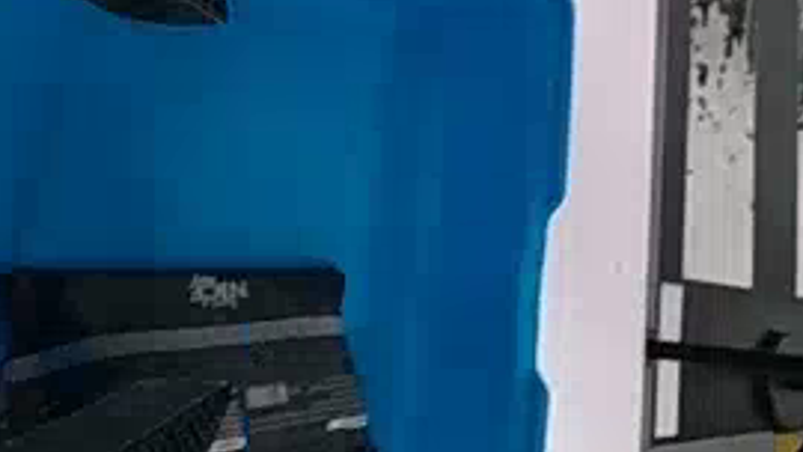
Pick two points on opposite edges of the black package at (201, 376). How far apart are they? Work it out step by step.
True size ≈ 12.7 cm
Edges: (4, 376), (355, 376)
Apparent size = 355 - 4 = 351 px
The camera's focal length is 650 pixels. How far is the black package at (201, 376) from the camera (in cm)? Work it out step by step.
Distance from the camera = focal length · true size / apparent size = 650 · 12.7 / 351 = 23.5 cm
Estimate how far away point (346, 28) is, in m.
0.326
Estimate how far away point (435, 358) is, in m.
0.325
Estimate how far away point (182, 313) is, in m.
0.248
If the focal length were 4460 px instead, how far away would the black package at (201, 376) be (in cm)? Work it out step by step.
Distance from the camera = focal length · true size / apparent size = 4460 · 12.7 / 351 = 161.4 cm
